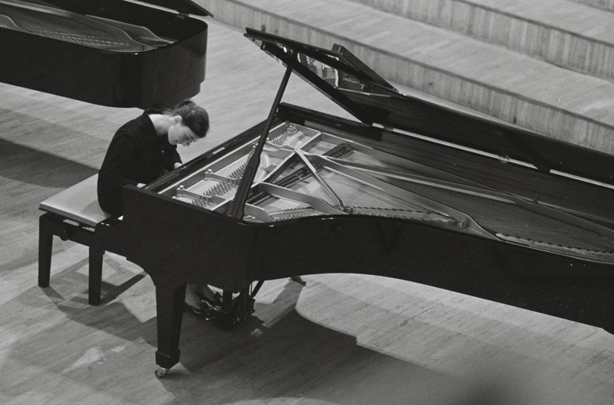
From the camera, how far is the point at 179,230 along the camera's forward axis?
6.64 meters

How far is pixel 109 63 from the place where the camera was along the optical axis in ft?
29.3

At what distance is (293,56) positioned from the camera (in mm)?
6910

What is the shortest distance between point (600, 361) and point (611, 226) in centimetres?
81

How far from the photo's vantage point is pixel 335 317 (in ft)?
26.2

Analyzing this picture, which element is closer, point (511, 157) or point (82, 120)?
point (511, 157)

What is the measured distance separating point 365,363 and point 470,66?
16.9ft

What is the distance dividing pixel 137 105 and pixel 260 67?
3855 mm

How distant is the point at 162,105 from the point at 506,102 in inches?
122

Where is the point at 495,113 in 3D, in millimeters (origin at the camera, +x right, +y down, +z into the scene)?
(1089, -514, 12075)

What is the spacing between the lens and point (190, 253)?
6670 millimetres

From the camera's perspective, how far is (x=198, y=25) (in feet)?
32.7

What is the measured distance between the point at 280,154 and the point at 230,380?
100cm

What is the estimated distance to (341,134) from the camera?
8.13 metres

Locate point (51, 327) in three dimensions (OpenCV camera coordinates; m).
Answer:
(-0.92, 0.45, 7.56)

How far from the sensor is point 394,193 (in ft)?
24.0

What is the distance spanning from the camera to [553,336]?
7972mm

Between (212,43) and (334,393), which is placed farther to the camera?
(212,43)

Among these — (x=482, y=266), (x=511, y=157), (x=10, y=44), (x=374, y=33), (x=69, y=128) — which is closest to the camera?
(x=482, y=266)

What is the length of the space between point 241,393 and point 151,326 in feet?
2.46

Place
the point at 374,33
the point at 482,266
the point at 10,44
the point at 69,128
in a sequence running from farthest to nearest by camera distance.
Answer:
the point at 374,33
the point at 69,128
the point at 10,44
the point at 482,266

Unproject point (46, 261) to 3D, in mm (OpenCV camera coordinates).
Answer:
(-989, 223, 7930)
